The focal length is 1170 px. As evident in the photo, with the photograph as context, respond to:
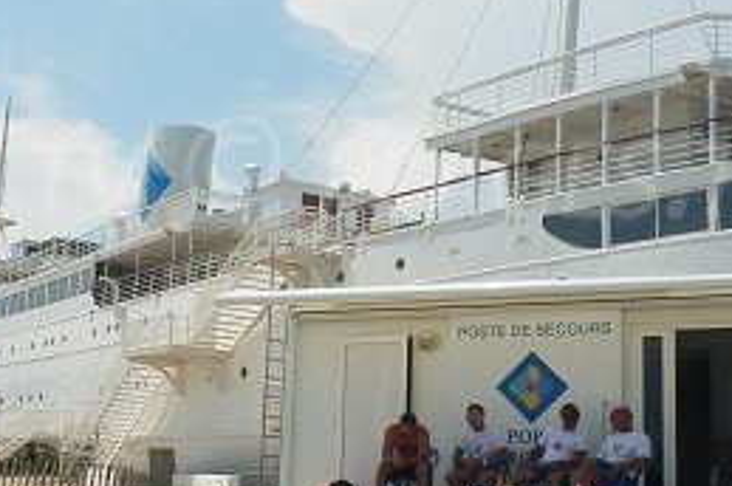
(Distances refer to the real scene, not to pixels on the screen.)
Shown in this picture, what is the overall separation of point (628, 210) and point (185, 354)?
9371 mm

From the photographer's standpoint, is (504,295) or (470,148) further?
(470,148)

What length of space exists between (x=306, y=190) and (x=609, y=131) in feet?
34.2

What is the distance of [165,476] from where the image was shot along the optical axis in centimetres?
2291

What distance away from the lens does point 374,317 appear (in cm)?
1445

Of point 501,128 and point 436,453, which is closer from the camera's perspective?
point 436,453

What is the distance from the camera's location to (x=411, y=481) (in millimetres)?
13598

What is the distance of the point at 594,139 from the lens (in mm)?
19277

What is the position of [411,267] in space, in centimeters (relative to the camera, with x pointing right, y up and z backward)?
(75, -40, -1964)

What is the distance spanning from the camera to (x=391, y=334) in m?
14.3

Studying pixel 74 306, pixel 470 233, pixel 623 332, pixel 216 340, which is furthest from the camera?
pixel 74 306

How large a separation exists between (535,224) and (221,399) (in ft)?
25.4

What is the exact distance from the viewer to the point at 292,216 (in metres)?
23.2

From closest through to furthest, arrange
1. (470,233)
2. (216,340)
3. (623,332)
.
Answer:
(623,332) < (470,233) < (216,340)

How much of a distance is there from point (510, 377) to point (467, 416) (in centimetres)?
70

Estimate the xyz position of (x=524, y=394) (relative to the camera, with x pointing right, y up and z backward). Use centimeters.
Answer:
(179, -171, -1336)

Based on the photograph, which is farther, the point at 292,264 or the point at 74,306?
the point at 74,306

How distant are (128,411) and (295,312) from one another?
1077 cm

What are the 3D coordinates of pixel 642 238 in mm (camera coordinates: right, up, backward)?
(3820, 59, -16346)

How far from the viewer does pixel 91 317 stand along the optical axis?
101 ft

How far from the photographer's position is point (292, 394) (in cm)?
1482

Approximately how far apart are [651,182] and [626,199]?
0.45m

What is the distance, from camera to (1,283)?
137 feet
